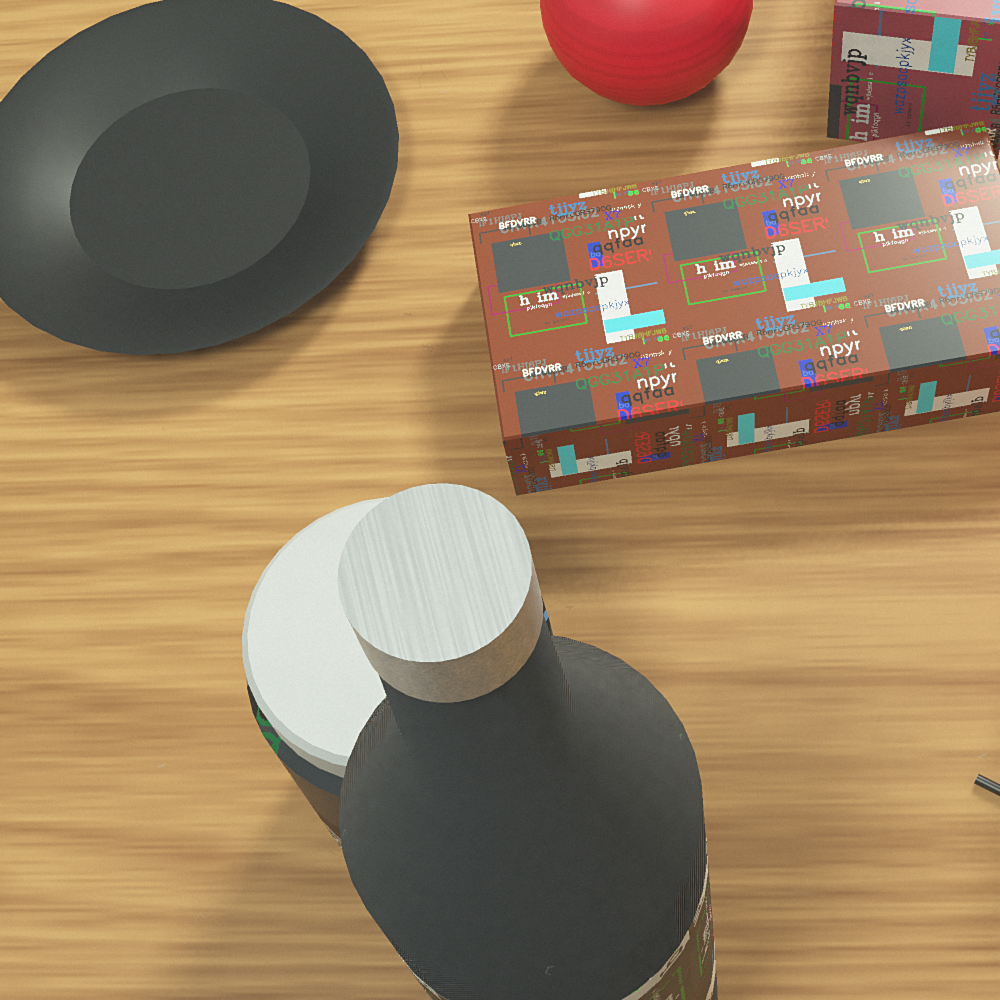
<question>Is distance camera to point (783,999) smaller than 300 mm?</question>
<answer>no</answer>
<question>Would the box near (744,308) be more than 1000 mm from the camera in this shot?</question>
<answer>no</answer>
<question>In three-dimensional space, how far apart are the box near (744,308) and the plate near (189,173)? Reply in plain English.</question>
<answer>The distance is about 230 mm.</answer>
<question>what is distance of the plate near (189,173) to the camera
Reply in plain English.</question>
<answer>About 701 mm from the camera.</answer>
